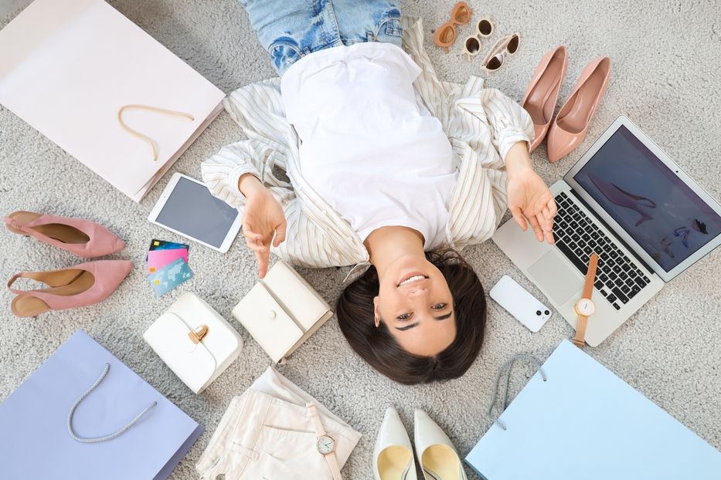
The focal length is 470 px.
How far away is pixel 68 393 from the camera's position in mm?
1171

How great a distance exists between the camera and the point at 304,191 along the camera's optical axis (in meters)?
1.11

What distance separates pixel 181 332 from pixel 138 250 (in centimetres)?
30

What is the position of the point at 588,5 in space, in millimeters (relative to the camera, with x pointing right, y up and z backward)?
(705, 725, -1443)

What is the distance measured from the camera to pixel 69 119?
4.31 ft

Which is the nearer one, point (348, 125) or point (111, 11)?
point (348, 125)

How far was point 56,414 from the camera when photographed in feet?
3.79

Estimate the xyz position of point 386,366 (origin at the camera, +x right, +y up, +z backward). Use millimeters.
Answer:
(63, -304, -1125)

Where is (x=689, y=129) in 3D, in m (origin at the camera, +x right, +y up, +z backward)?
(0.96, 0.32, -1.37)

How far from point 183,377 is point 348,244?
1.85 feet

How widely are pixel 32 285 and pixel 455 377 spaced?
1.22 m

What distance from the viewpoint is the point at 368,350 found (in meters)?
1.16

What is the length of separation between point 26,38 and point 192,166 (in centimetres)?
56

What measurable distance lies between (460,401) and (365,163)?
2.26 ft

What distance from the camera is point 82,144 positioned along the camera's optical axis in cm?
131

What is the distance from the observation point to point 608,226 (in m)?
1.24

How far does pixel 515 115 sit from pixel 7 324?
4.96 ft

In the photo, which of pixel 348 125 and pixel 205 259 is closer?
pixel 348 125

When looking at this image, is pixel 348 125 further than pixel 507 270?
No

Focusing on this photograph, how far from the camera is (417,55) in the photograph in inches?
54.2

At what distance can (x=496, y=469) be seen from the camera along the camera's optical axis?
3.68 feet
